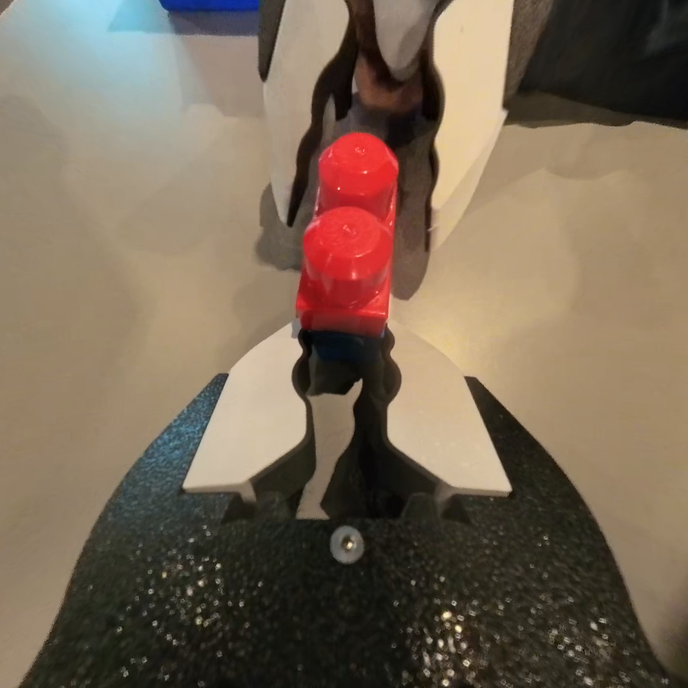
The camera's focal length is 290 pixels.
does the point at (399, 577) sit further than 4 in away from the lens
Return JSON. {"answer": false}
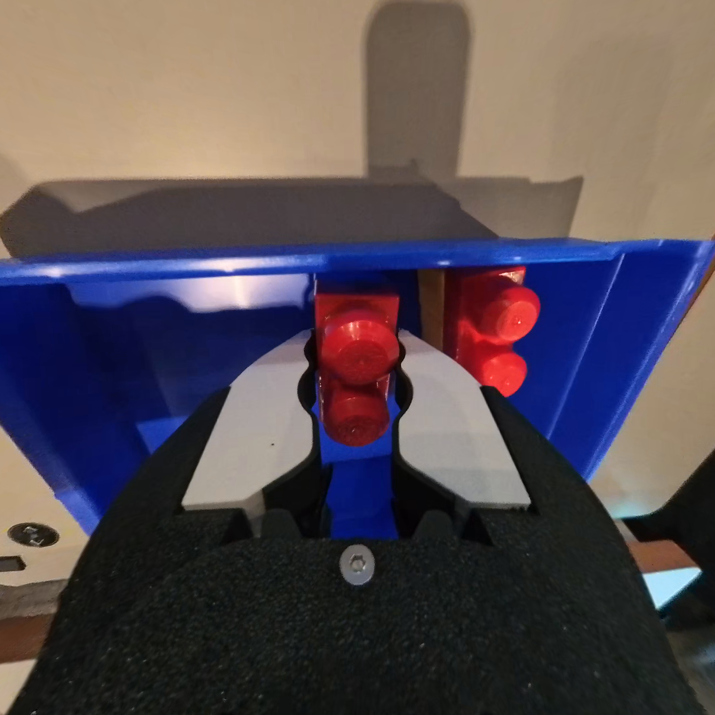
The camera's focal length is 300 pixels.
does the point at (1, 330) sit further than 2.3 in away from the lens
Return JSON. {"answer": true}
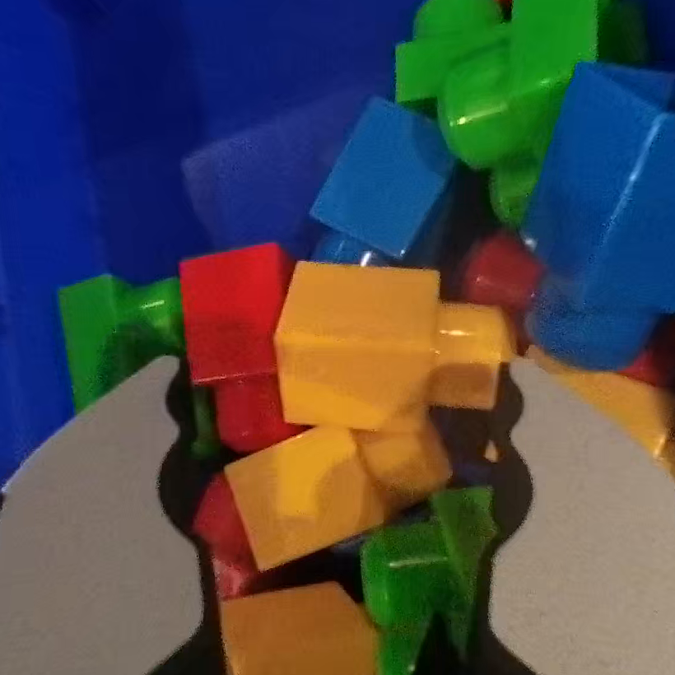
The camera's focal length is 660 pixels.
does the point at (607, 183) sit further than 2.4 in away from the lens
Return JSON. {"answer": true}
